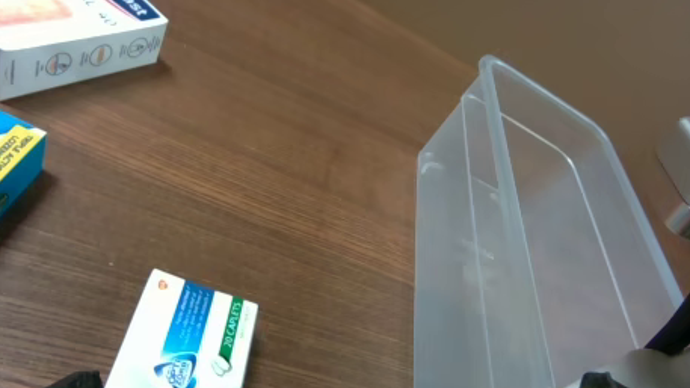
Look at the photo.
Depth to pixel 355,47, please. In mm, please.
~502 millimetres.
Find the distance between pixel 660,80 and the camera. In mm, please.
~625 millimetres.
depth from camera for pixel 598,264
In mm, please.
~340 millimetres.
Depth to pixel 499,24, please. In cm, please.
~59.0 centimetres.
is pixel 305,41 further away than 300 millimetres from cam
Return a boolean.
True
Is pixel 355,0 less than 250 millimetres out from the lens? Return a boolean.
False
